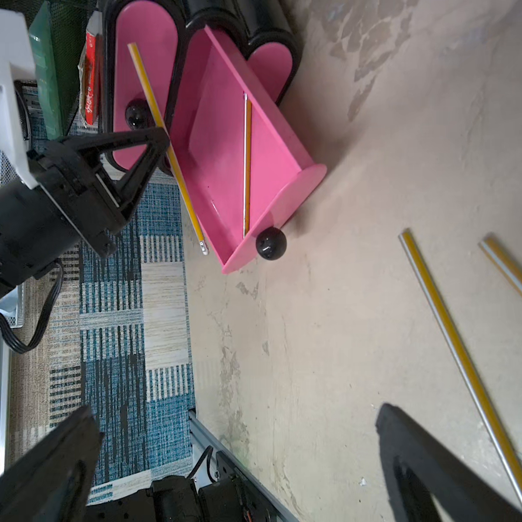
Relative to the gripper, the loose pencils at [466, 362] is on the right.
The gripper's remaining advance to be level with the loose pencils at [466, 362] is 68 mm.
